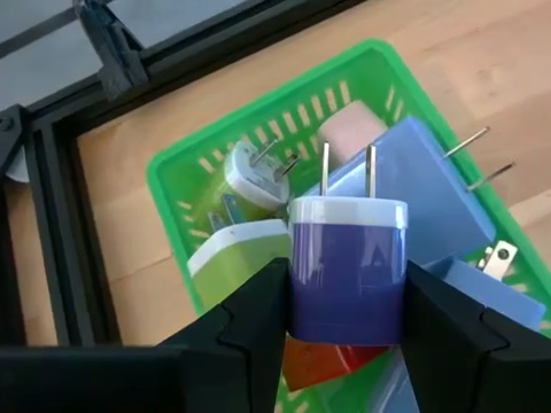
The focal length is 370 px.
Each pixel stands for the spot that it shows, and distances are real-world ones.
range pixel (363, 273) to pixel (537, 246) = 13 cm
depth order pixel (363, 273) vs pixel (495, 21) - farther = pixel (495, 21)
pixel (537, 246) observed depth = 16 cm
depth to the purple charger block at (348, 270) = 9 cm
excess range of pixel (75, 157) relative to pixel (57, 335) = 4 cm
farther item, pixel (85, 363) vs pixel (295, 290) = pixel (295, 290)
